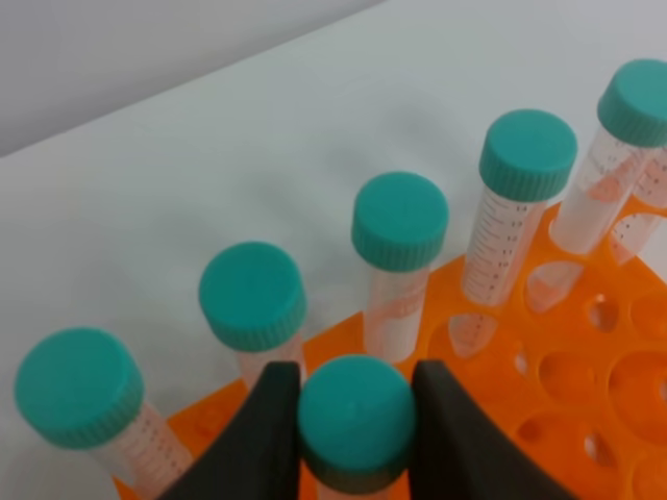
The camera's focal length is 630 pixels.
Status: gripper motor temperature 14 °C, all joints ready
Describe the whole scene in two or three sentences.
An orange rack with round holes sits on a pale surface, with a row of clear plastic tubes with teal screw caps along its far edge. Another teal cap is in the foreground between two dark gripper fingers. Many of the rack's holes on the right are empty.
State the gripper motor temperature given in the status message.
The gripper motor temperature is 14 °C.
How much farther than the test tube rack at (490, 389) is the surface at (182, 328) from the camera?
3.2 cm.
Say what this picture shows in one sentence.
A dark gripper is positioned around a teal-capped tube at an orange rack holding several similar tubes.
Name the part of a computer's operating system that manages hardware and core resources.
The kernel
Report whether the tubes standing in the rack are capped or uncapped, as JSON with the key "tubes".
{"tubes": "capped"}
